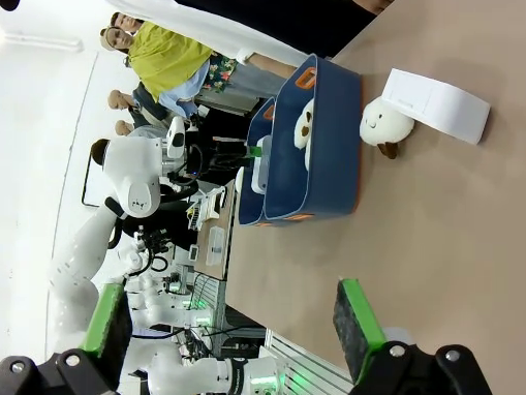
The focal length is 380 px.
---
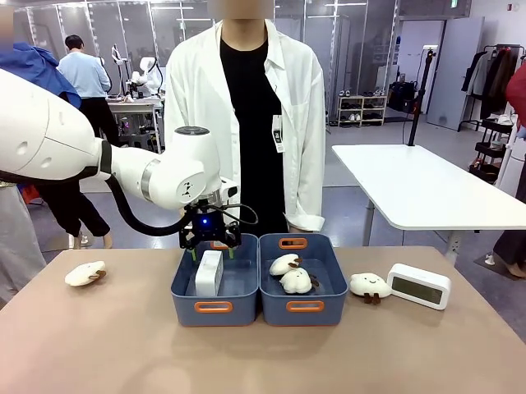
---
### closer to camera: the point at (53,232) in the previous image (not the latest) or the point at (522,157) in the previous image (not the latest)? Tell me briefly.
The closer one is the point at (522,157) in the previous image (not the latest).

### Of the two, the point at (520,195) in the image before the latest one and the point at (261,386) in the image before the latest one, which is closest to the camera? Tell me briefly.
The point at (520,195) in the image before the latest one is the nearer one.

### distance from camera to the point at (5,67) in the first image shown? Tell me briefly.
That's 3321 millimetres.

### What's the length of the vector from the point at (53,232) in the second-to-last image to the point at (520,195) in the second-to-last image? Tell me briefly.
It comes to 3923 millimetres.

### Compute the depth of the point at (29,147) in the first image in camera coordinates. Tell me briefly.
Roughly 3390 millimetres.

